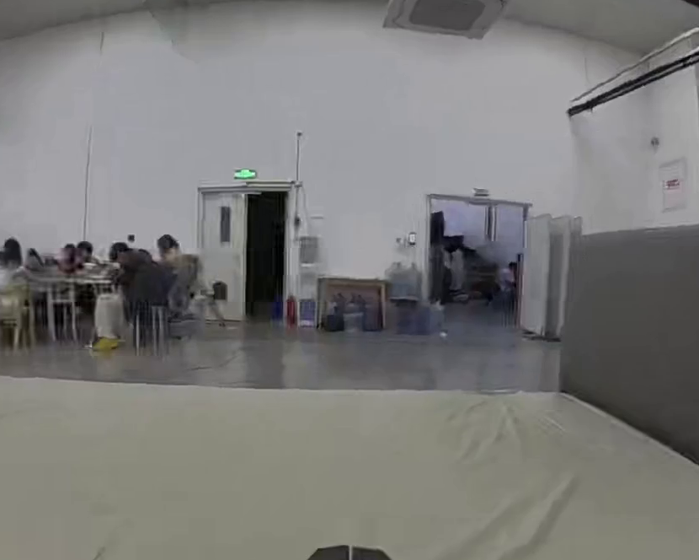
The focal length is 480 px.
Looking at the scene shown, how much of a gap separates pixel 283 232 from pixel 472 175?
313.6cm

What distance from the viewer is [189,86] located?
23.624 feet

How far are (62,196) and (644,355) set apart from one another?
27.341 feet

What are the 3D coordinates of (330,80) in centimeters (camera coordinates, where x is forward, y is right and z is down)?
(733.6, -29.6, -320.3)

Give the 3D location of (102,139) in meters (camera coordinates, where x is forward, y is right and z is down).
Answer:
(7.118, -4.024, -2.434)

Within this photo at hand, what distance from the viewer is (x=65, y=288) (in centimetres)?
503.8

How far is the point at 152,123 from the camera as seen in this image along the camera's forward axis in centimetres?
717.7

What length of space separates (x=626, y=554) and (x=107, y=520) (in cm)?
73.0

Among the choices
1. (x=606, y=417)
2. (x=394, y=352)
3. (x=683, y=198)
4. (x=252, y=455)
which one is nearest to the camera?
(x=252, y=455)

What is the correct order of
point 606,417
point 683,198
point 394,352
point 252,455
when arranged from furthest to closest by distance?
point 683,198 → point 394,352 → point 606,417 → point 252,455

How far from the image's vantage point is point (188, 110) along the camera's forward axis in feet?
23.669

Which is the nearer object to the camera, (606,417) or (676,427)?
(676,427)

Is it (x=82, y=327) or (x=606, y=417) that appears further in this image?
(x=82, y=327)

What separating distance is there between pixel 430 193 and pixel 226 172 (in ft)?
10.461

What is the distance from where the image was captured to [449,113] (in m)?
7.461

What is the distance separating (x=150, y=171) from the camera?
7198 mm

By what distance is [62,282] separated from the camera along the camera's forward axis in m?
4.991

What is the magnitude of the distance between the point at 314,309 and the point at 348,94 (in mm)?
3458

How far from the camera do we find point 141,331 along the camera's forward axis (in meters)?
4.929

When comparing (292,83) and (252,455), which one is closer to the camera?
(252,455)

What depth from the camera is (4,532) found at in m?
0.485

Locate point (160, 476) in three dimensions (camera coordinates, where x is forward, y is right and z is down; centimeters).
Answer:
(73.1, -32.7, 32.8)

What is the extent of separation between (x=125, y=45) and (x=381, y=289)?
5986 mm
